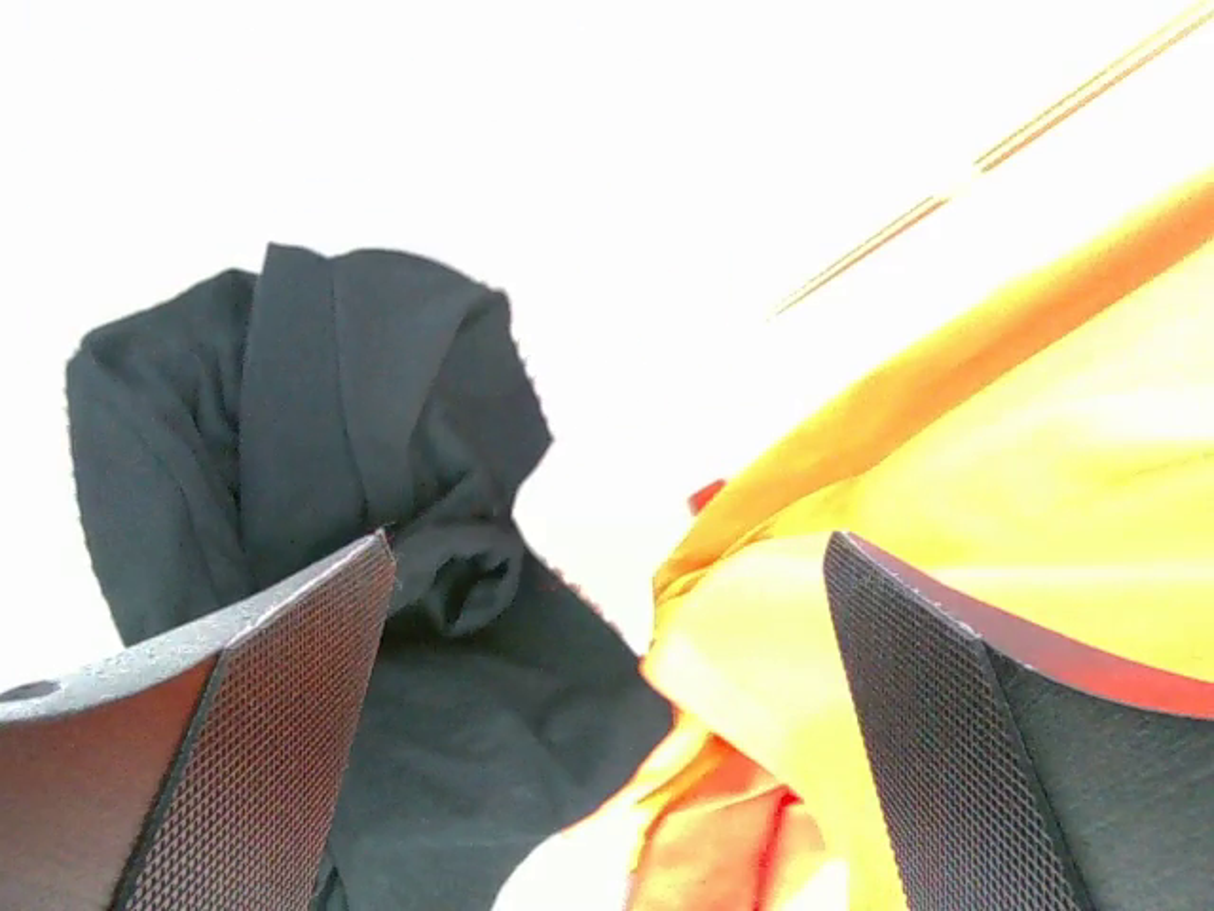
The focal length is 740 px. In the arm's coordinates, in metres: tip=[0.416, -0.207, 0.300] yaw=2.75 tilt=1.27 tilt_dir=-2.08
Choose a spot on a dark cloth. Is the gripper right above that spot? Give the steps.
Dark cloth: at (300, 407)
Spot straight below the gripper: (442, 663)
Offset right in the picture ≈ -0.076 m
Offset up in the picture ≈ 0.109 m
Picture right, in the arm's axes = (cos(yaw), sin(yaw)) = (cos(2.75), sin(2.75)) = (-0.924, 0.382)
Picture up, in the arm's axes = (-sin(yaw), cos(yaw)) = (-0.382, -0.924)
Move = offset right · picture right + offset up · picture up = -0.076 · (-0.924, 0.382) + 0.109 · (-0.382, -0.924) = (0.029, -0.130) m
New position = tip + move = (0.416, -0.207) + (0.029, -0.130) = (0.445, -0.337) m
Length of the move = √(0.029² + (-0.130)²) = 0.133 m
Lined up (within 0.02 m)? 0.133 ≥ 0.02, so no
